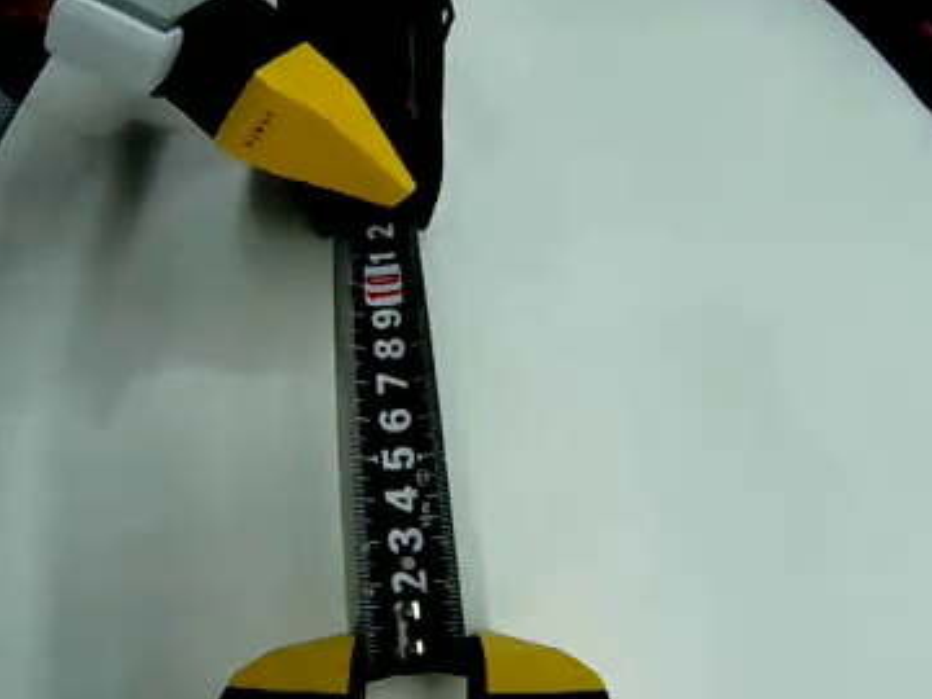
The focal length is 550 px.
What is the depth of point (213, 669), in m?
0.121
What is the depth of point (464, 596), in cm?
12.9
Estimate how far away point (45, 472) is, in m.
0.141
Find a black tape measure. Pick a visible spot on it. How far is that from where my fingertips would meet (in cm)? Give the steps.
Where the fingertips would meet: at (433, 614), depth ≈ 12.5 cm
Black tape measure: at (397, 500), depth ≈ 12.0 cm
Forward = object depth - fingertip depth = 12.0 - 12.5 = -0.5 cm
Right of the fingertips ≈ -0.8 cm
Down from the fingertips ≈ -3.1 cm
Total distance = √(forward² + right² + down²) = √((-0.5)² + (-0.8)² + (-3.1)²) = 3.2 cm
